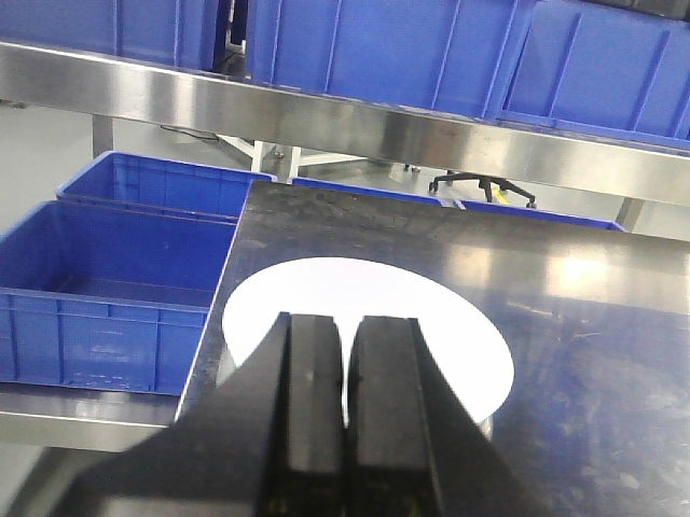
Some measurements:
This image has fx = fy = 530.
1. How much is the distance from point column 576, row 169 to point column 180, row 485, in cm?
68.7
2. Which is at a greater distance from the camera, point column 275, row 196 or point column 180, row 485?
point column 275, row 196
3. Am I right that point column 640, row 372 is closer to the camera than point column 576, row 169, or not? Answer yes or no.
Yes.
